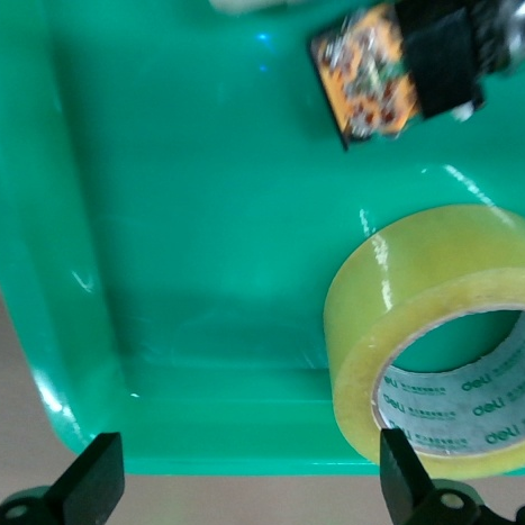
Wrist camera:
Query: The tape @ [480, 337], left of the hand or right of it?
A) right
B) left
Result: A
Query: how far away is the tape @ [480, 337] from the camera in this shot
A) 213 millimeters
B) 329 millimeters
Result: A
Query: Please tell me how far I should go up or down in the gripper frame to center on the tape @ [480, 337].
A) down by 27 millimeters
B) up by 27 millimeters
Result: B
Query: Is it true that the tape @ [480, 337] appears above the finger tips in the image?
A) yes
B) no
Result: A
